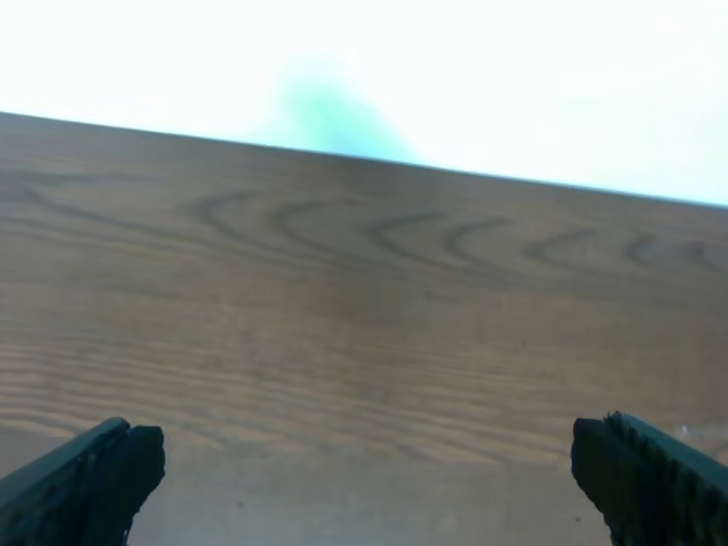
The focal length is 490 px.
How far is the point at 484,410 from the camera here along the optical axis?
0.512 meters

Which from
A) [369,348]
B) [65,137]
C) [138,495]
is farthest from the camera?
[65,137]

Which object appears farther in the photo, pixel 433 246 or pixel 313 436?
pixel 433 246

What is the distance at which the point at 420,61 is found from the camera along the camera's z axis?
0.482 metres

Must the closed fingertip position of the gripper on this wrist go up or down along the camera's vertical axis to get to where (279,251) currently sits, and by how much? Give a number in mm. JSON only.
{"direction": "up", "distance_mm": 58}

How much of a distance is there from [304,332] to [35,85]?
0.403 metres

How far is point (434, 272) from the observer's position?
1.874ft

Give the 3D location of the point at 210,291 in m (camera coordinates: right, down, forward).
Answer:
(-0.163, 0.020, 0.525)

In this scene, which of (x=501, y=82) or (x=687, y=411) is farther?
(x=687, y=411)

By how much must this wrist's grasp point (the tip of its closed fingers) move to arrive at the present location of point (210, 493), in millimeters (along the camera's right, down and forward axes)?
(-140, 167, 351)

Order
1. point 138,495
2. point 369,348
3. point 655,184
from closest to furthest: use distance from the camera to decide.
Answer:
point 138,495, point 369,348, point 655,184

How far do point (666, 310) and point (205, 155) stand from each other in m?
0.590

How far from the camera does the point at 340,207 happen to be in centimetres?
59.0

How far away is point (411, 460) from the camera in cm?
48.3

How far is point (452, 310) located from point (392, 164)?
0.667ft

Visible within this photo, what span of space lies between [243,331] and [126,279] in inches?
5.34

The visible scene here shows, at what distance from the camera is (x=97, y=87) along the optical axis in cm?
53.7

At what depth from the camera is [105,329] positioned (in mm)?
494

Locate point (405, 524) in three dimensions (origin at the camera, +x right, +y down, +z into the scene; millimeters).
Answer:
(39, 235, 458)

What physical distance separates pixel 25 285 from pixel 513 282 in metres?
0.528

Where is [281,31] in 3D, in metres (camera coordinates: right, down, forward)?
(-0.077, -0.226, 0.458)

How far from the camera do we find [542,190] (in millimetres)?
644

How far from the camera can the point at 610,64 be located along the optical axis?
473 millimetres

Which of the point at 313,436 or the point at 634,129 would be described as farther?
the point at 634,129

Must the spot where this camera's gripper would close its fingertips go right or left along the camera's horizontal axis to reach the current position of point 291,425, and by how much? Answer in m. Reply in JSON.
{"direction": "left", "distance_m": 0.070}

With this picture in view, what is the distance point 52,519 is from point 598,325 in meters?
0.596

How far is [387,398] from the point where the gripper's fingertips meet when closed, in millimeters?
421
